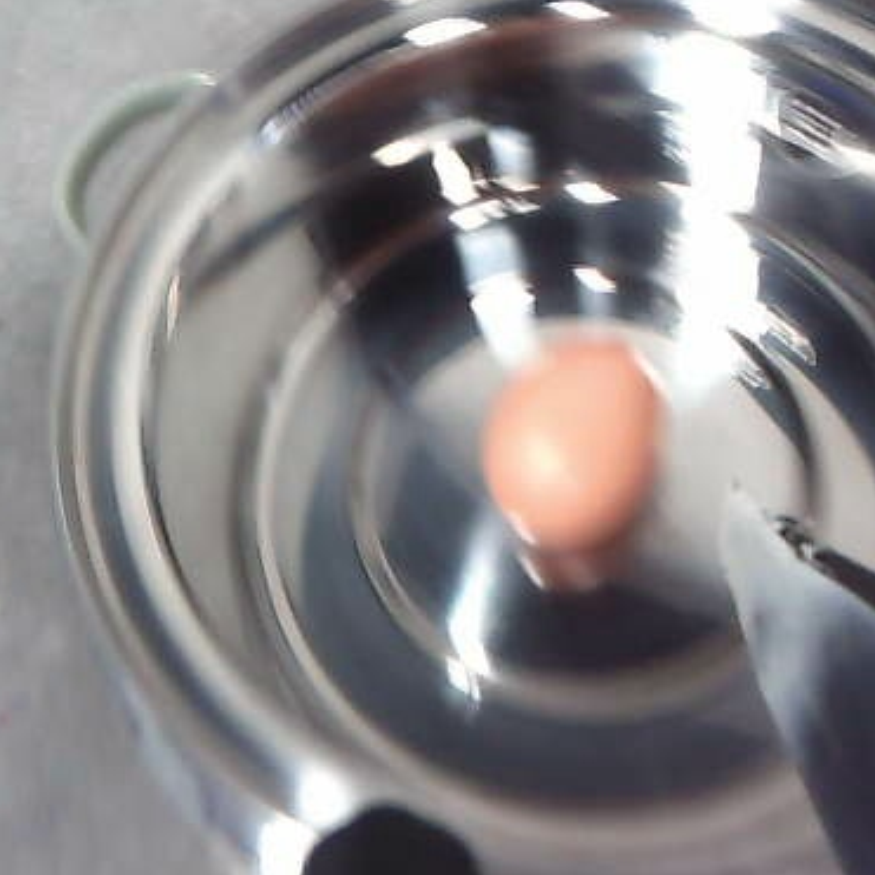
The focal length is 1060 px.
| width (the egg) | 45 millimetres |
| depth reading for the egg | 271 millimetres |
